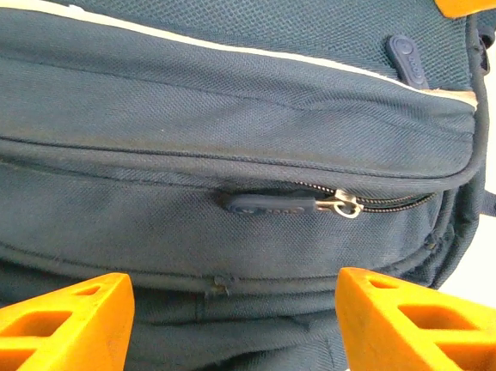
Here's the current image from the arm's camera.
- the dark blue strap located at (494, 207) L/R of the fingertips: Right
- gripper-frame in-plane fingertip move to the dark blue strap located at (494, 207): Right 196 millimeters / down 66 millimeters
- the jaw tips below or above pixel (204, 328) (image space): Above
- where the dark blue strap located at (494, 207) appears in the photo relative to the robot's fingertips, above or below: Above
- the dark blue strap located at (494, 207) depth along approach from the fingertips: 139 millimeters
